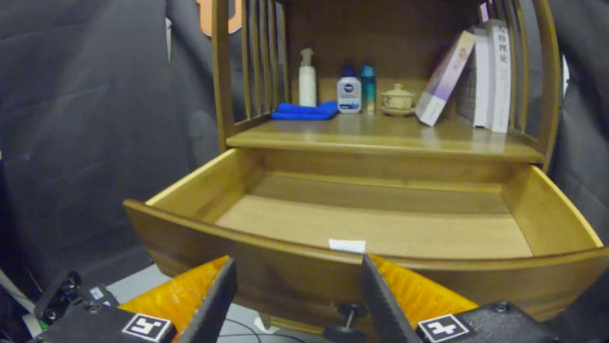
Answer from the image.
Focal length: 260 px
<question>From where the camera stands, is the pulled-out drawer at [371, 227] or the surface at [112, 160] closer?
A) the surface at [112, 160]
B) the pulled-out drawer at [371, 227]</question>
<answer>B</answer>
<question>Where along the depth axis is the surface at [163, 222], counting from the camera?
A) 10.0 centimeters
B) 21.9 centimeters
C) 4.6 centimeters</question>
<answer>B</answer>
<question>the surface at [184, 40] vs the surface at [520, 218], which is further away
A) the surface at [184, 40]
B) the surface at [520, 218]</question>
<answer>A</answer>
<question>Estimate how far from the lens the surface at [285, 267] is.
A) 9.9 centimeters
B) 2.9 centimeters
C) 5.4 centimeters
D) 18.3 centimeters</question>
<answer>D</answer>
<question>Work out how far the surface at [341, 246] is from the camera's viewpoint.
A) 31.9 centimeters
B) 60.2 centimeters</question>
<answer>A</answer>
